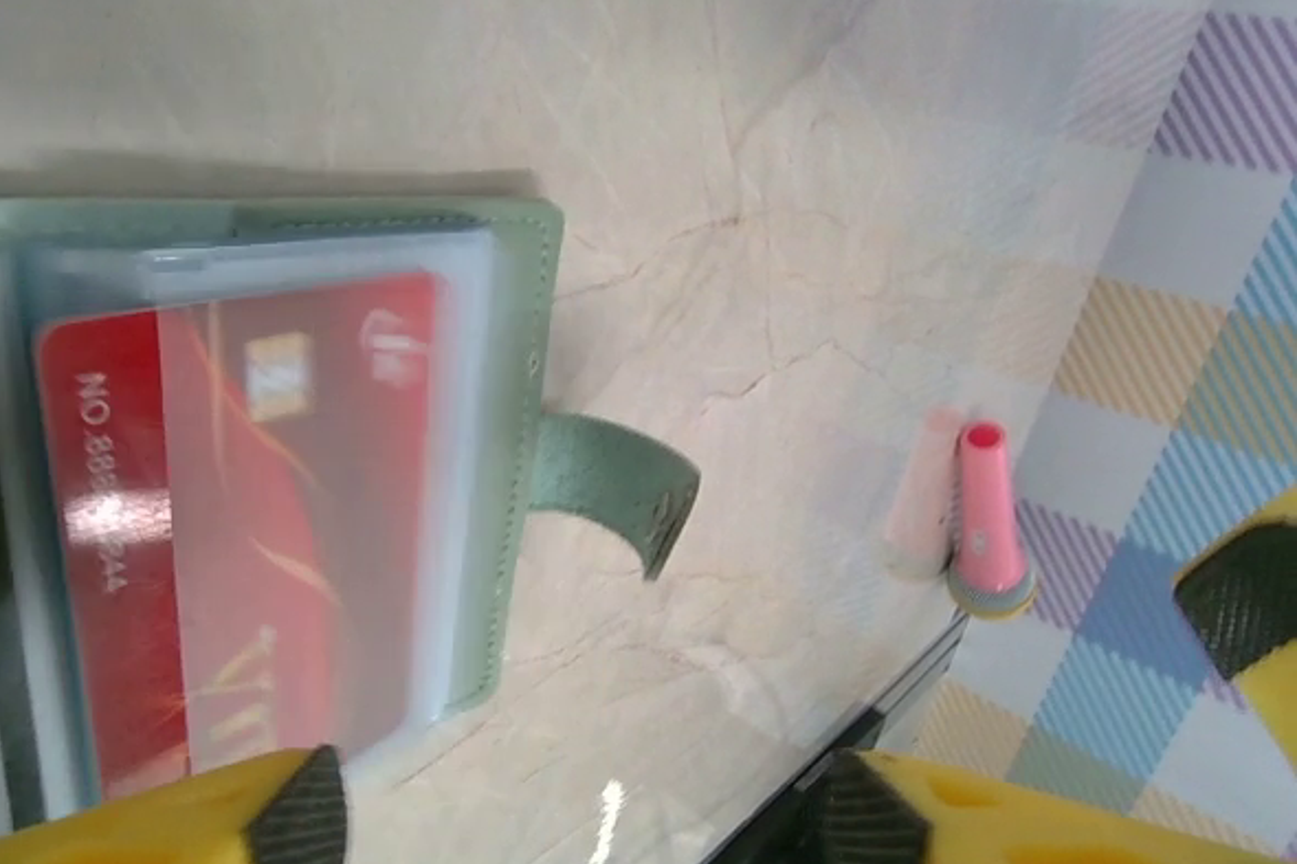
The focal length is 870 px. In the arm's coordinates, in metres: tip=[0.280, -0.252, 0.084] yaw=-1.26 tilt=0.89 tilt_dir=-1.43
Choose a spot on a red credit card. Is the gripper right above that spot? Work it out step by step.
Red credit card: at (238, 442)
Where the gripper would land: (284, 582)
Gap right in the image ≈ -0.002 m
Gap up in the image ≈ 0.025 m
Image right, in the arm's axes = (cos(yaw), sin(yaw)) = (cos(-1.26), sin(-1.26)) = (0.306, -0.952)
Image up, in the arm's axes = (-sin(yaw), cos(yaw)) = (0.952, 0.306)
Move = gap right × image right + gap up × image up = -0.002 × (0.306, -0.952) + 0.025 × (0.952, 0.306) = (0.023, 0.010) m
Goal = tip + move = (0.280, -0.252) + (0.023, 0.010) = (0.303, -0.242) m
Distance to move = √(0.023² + 0.010²) = 0.025 m
Lined up (within 0.02 m)? 0.025 ≥ 0.02, so no
